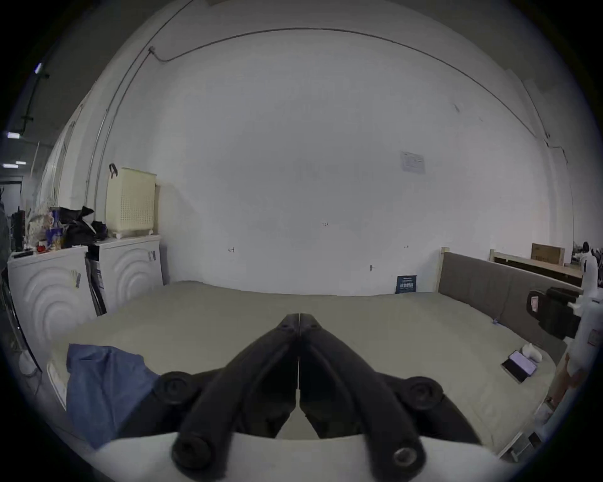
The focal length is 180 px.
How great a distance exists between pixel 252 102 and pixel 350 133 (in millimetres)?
806

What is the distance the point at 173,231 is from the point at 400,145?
1900 mm

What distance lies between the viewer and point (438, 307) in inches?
32.59

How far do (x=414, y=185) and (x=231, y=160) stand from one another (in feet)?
4.42

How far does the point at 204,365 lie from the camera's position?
424 mm

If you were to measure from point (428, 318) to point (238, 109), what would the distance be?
1894 millimetres

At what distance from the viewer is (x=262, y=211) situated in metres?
1.16

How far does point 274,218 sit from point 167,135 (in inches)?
52.32

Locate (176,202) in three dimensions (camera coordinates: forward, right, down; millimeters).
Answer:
(1178, -1006, -315)

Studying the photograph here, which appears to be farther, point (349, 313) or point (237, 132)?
point (237, 132)

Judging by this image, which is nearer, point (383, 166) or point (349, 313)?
point (349, 313)

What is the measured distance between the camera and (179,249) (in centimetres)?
120.3

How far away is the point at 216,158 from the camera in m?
1.14

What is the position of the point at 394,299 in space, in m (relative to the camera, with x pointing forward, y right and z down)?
(1.031, 0.607, 0.377)

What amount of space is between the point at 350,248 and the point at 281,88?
4.459 feet

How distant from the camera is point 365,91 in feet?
3.44

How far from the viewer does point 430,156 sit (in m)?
1.07

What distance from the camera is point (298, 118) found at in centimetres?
109.5

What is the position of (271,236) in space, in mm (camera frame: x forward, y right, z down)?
(1168, -199, -34)

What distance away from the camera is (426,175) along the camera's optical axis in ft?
3.59

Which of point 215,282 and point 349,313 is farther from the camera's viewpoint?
point 215,282
